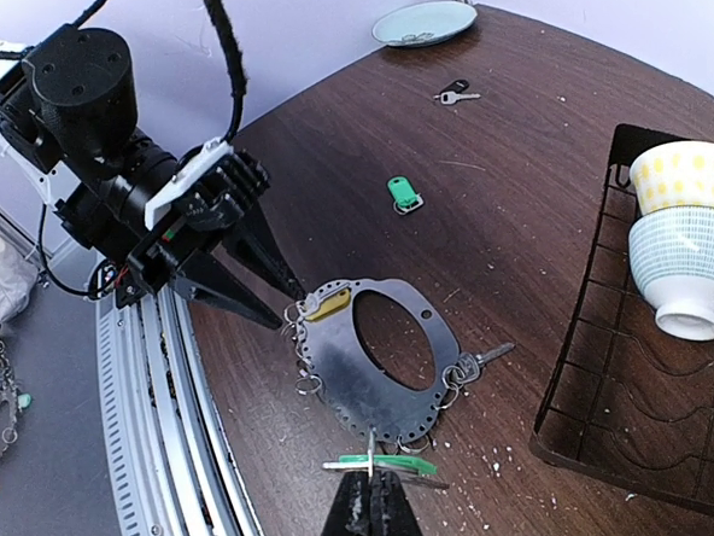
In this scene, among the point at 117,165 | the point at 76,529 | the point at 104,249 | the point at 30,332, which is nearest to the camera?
the point at 117,165

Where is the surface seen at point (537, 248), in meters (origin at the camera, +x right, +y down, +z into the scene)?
(0.162, -0.018, 0.344)

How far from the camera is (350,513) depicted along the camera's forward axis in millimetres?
72

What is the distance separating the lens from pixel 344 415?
0.317m

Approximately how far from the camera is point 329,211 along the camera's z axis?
459 millimetres

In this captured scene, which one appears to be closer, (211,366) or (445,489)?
(445,489)

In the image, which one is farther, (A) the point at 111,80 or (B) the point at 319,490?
(B) the point at 319,490

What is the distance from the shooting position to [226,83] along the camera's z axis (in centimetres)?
66.1

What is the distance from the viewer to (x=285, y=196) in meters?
0.504

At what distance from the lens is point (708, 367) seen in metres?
0.226

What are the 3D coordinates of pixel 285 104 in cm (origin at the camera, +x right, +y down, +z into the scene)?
(-12.3, -27.8, 65.5)

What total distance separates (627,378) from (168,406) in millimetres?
423

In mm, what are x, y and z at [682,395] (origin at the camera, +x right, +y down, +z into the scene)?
(239, 94, 226)

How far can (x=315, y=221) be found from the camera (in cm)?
45.9

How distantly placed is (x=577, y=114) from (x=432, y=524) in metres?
0.457

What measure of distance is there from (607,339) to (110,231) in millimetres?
582

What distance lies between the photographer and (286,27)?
64.1 centimetres

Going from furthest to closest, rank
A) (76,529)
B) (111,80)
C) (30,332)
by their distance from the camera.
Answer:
(30,332) → (76,529) → (111,80)

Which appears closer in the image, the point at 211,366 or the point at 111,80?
the point at 111,80

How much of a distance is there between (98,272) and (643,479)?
72.4 centimetres

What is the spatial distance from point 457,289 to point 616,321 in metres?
0.139

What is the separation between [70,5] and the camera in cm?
44.2

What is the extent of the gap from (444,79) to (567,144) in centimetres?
22.8
